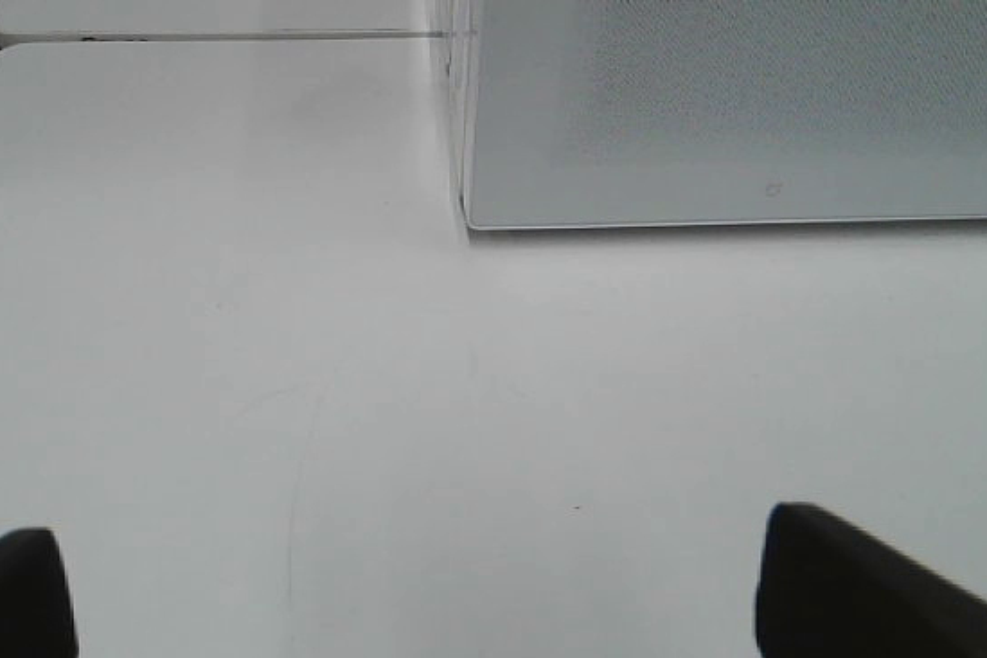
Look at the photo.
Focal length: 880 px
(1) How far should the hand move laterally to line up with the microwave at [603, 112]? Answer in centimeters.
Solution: right: 10.4
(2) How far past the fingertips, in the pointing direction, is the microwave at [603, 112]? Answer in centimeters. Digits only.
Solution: 38.9
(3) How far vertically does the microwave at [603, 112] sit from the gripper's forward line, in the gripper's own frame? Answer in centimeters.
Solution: up: 4.4
